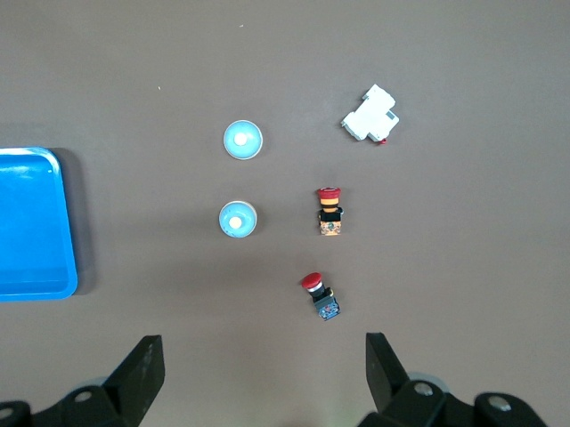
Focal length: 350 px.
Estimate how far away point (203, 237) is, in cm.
60.7
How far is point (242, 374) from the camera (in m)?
0.651
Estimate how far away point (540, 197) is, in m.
0.579
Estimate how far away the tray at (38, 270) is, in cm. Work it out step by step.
True size ~ 26.5 cm
Opposite edges: (38, 148), (38, 299)
Apparent size = 299 - 148 = 151 px
Depth = focal length * true size / apparent size = 350 * 26.5 / 151 = 61.4 cm
